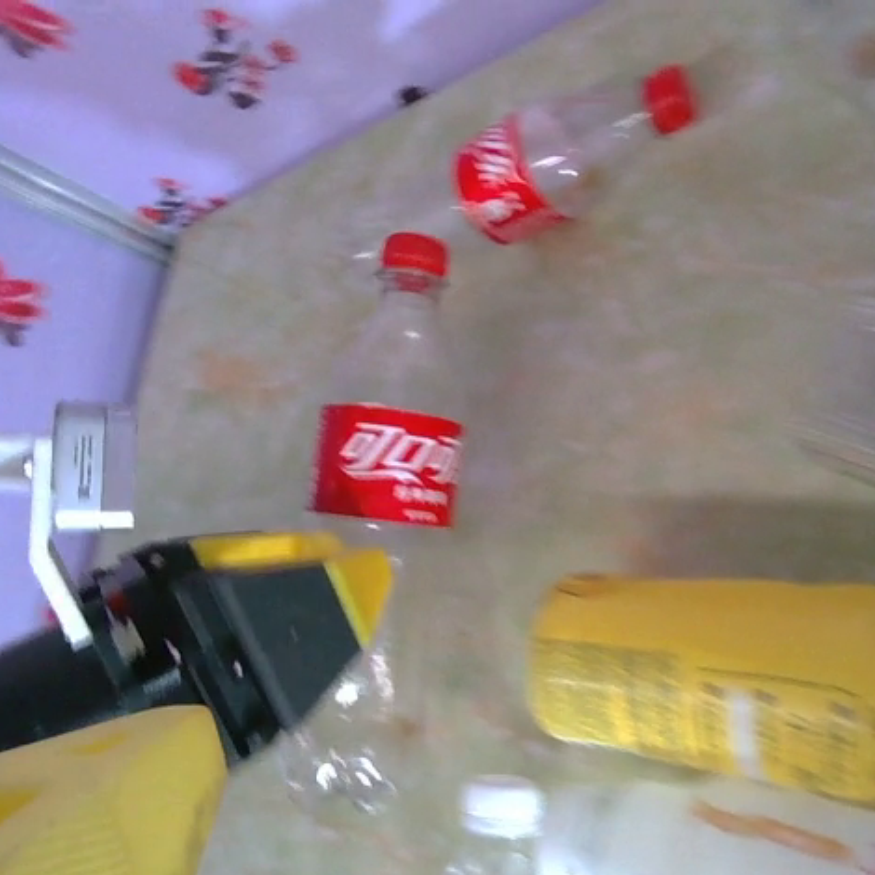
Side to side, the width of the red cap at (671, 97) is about 2.4 centimeters.
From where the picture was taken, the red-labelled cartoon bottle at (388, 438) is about 28.8 centimeters away.
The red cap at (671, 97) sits 34.7 centimeters from the camera.
